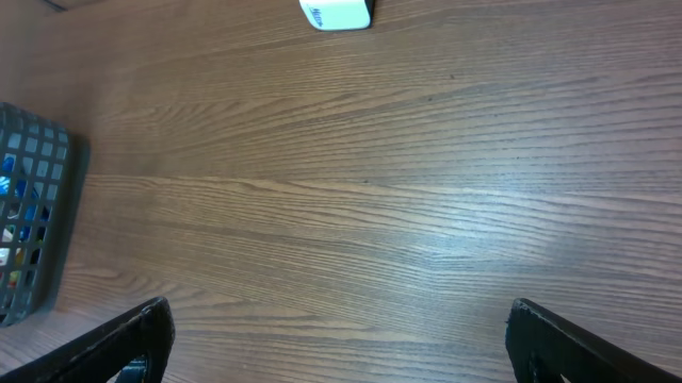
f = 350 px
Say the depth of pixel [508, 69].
38.0 cm.
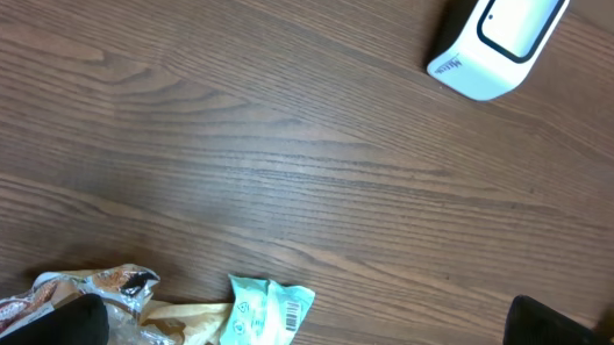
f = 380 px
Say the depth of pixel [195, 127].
35.0 cm.
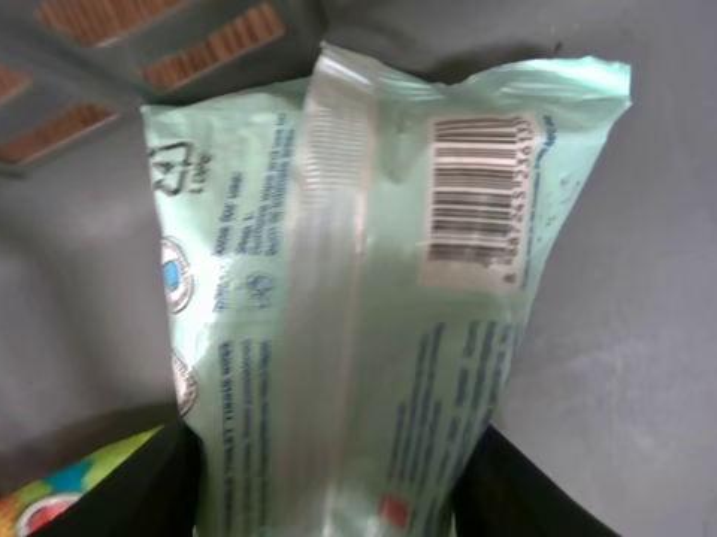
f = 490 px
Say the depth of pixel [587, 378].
11.4 cm.
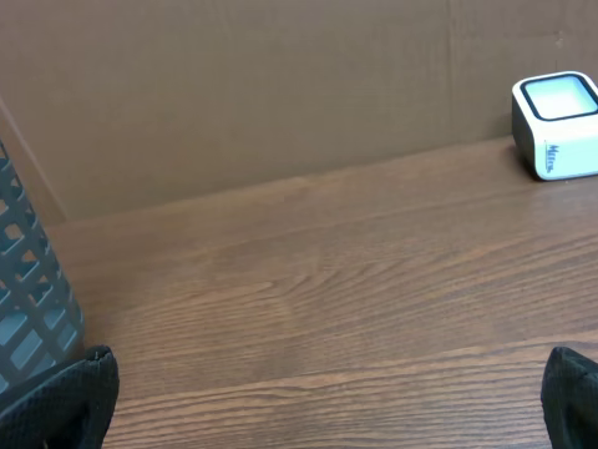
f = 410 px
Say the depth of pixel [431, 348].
29.3 cm.
